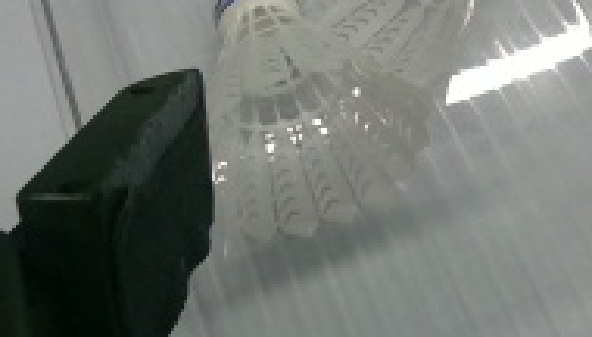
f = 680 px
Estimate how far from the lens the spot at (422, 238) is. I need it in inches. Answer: ~7.9 inches
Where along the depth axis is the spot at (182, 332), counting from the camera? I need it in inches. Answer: ~7.7 inches
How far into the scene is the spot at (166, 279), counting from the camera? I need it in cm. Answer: ~8.8 centimetres
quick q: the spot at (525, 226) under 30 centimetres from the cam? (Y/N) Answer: Y
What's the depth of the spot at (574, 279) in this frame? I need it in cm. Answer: ~19.2 centimetres
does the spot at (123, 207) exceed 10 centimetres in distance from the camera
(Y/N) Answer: N
